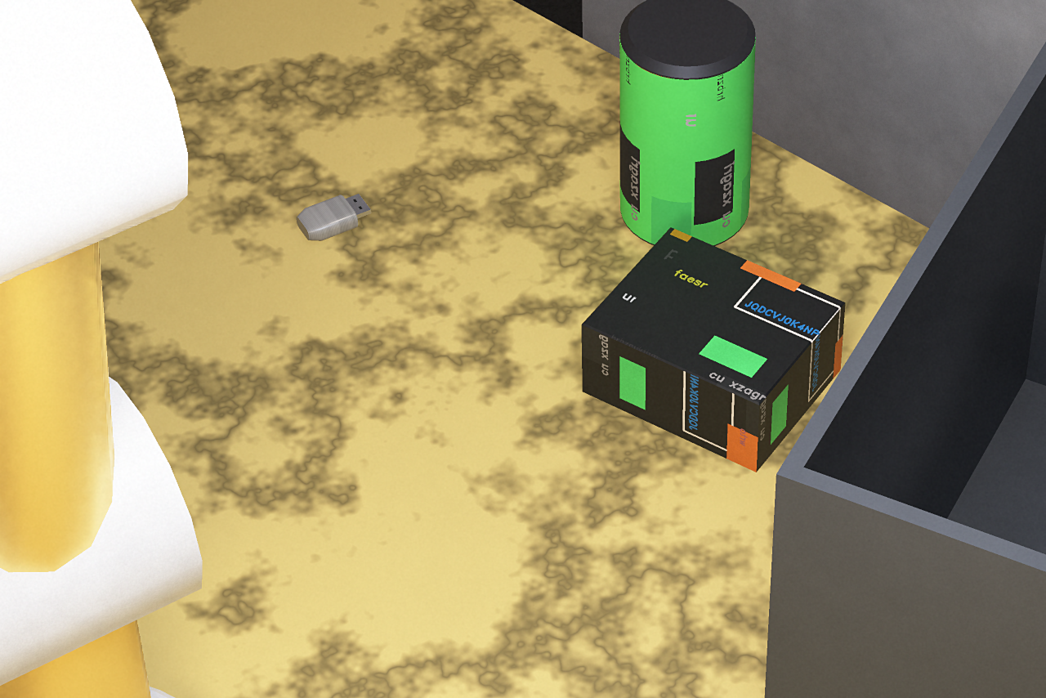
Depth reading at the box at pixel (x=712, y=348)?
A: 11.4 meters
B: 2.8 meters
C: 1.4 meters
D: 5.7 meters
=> C
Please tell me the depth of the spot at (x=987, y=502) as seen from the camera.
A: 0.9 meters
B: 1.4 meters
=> B
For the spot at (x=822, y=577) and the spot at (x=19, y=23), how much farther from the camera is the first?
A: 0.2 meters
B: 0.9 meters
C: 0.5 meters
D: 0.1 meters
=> A
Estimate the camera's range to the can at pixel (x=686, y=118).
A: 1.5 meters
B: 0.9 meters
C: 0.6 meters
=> A
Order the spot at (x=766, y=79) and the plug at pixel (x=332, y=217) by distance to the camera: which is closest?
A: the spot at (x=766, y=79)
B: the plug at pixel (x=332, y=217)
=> B
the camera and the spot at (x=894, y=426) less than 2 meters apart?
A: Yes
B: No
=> A
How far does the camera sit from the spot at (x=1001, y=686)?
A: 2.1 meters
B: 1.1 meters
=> B
